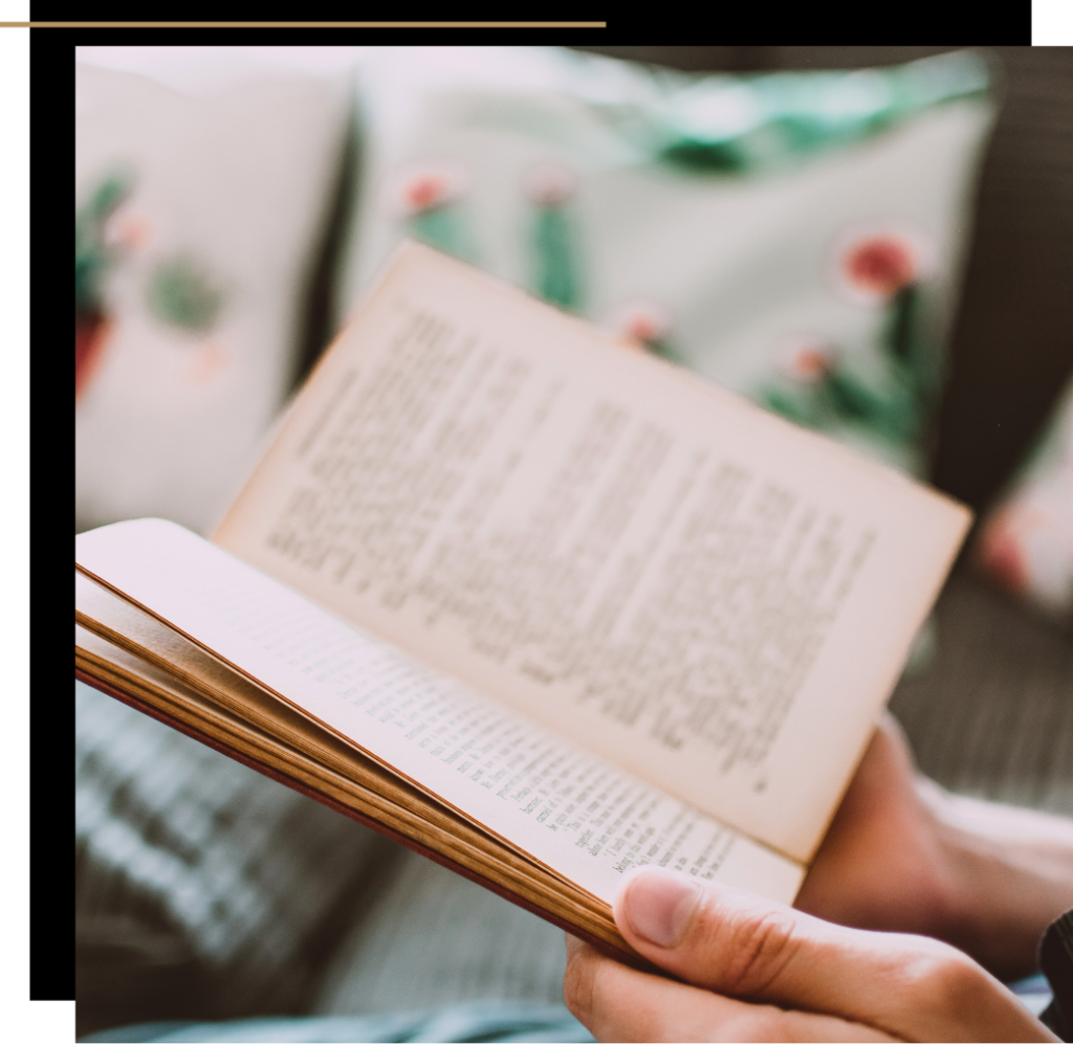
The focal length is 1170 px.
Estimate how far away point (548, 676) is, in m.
0.287
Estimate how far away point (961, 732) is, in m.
0.397
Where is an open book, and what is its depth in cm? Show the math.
Pixel: (532, 603)
Opposite edges: (82, 546), (905, 648)
Span in the image = sqrt((905 - 82)^2 + (648 - 546)^2) = 829 px
Physical span ≈ 20.5 cm
Distance from the camera = focal length * physical span / span in the image = 1170 * 20.5 / 829 = 28.9 cm
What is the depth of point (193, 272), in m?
0.387
